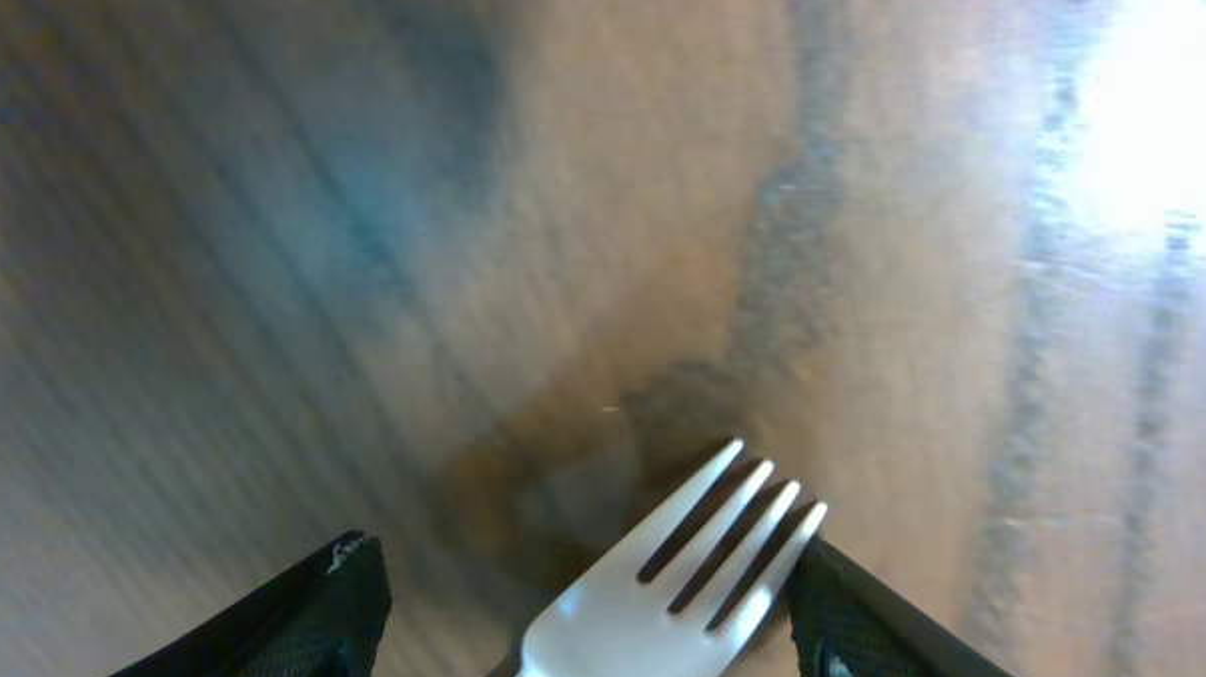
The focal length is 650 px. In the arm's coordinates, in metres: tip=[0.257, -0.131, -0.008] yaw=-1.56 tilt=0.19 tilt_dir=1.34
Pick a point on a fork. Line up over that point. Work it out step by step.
Fork: pixel (670, 595)
Going straight down, the gripper lands at: (579, 592)
Error right in the picture ~ 0.013 m
Error up in the picture ~ 0.000 m
Picture right, in the arm's axes = (cos(yaw), sin(yaw)) = (cos(-1.56), sin(-1.56)) = (0.011, -1.000)
Picture up, in the arm's axes = (-sin(yaw), cos(yaw)) = (1.000, 0.011)
Move = error right * picture right + error up * picture up = 0.013 * (0.011, -1.000) + 0.000 * (1.000, 0.011) = (0.000, -0.013) m
New position = tip + move = (0.257, -0.131) + (0.000, -0.013) = (0.257, -0.144) m
Distance to move = sqrt(0.000**2 + (-0.013)**2) = 0.013 m
Lined up before moving (within 0.02 m)? 0.013 < 0.02, so yes
